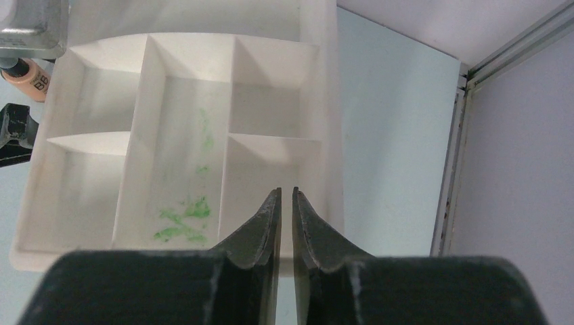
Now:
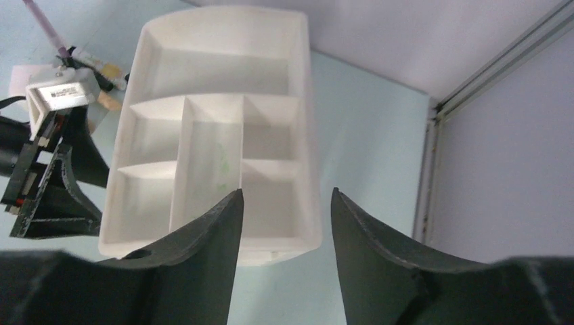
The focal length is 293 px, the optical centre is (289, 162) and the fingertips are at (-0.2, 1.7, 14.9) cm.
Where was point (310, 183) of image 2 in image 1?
[327, 169]
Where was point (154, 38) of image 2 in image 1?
out of view
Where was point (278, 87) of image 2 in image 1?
[286, 33]
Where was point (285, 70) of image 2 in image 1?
[298, 11]
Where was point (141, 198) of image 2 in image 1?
[86, 182]
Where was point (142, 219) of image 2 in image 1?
[86, 213]
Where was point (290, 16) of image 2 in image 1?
out of view
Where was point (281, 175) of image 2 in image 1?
[285, 158]
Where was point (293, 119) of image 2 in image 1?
[306, 78]
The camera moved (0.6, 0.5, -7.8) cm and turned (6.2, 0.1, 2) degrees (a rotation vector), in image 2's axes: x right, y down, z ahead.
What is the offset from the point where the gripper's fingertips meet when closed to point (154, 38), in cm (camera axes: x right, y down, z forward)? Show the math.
In image 1: out of view, so can't triangulate
Depth by eye ≈ 30.6 cm
Right of the camera ≈ -14.3 cm
Down from the camera ≈ -13.1 cm
Offset = (right, down, depth) - fingertips = (-14.3, -13.1, 30.6) - (-0.2, 1.7, 14.9) = (-14.1, -14.8, 15.7) cm
Between the fingers? no
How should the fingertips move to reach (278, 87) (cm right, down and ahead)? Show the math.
In image 1: (286, 33)
Lens distortion: small
Without the rotation = (286, 33) rotated by (-6.2, -0.1, -2) degrees = (282, 69)
Parallax in y = 69 - 87 = -18 px
Pixels from centre = 69 - 162 = -93 px
Depth = (focal length · move down - pixels from centre · move ahead) / parallax = (293 · 0.5 - (-93) · (-7.8)) / (-18) = (146.5 - 725.4) / (-18) = -578.9 / (-18) = 32.2 cm
Right of the camera = (x - centre x) · depth / focal length = (278 - 289) · 32.2 / 293 = -1.2 cm
Down from the camera = (y - centre y) · depth / focal length = (87 - 162) · 32.2 / 293 = -8.2 cm
Offset = (right, down, depth) - fingertips = (-1.2, -8.2, 32.2) - (-0.2, 1.7, 14.9) = (-1.0, -9.9, 17.3) cm
Between the fingers? no
